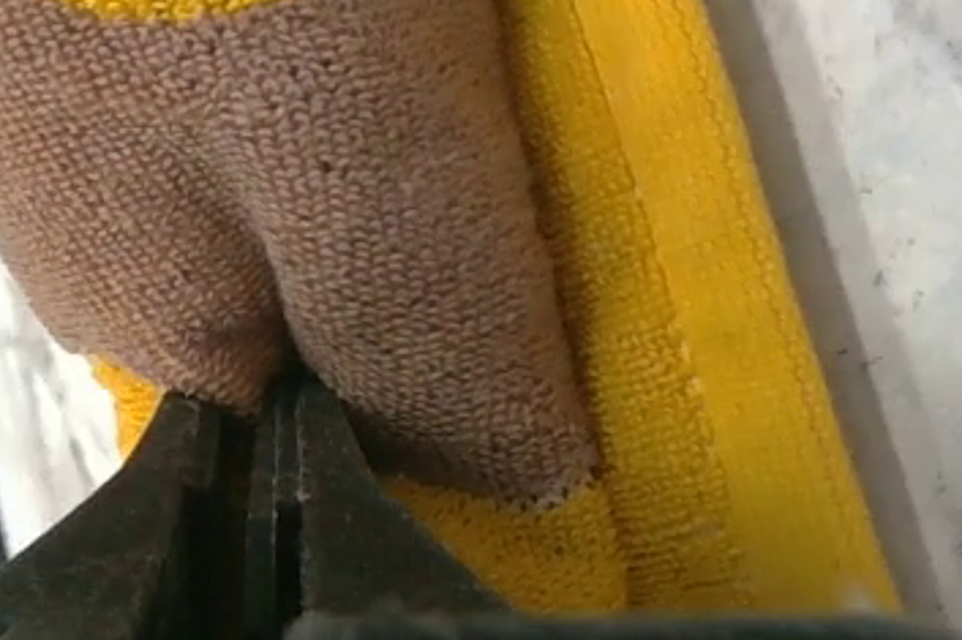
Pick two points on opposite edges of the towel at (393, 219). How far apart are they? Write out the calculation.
True size ≈ 7.4 cm
Opposite edges: (84, 352), (723, 78)
Size in the image = √((723 - 84)² + (352 - 78)²) = 695 px
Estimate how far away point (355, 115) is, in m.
0.116
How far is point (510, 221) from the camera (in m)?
0.124
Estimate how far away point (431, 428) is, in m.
0.126
